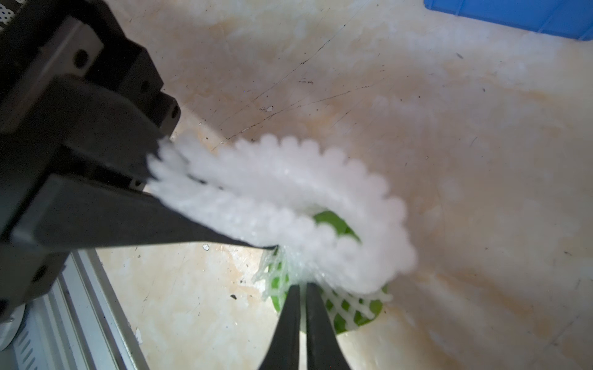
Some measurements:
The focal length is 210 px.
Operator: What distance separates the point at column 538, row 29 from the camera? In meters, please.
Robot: It's 0.154 meters away.
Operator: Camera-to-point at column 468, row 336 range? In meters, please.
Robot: 0.128 meters from the camera.
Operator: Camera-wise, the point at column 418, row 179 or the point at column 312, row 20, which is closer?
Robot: The point at column 418, row 179 is nearer the lens.
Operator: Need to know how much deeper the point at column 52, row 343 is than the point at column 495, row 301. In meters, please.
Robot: By about 0.096 meters.
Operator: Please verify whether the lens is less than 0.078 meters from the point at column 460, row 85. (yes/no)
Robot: no
